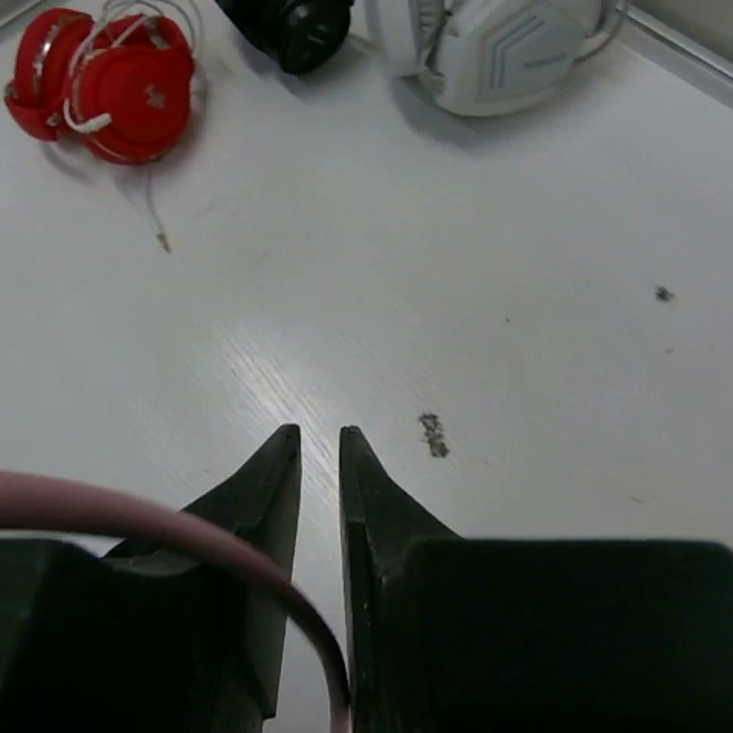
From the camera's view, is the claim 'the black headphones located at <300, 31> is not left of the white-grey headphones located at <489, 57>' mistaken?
yes
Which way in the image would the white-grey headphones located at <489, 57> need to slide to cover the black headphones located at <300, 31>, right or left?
left
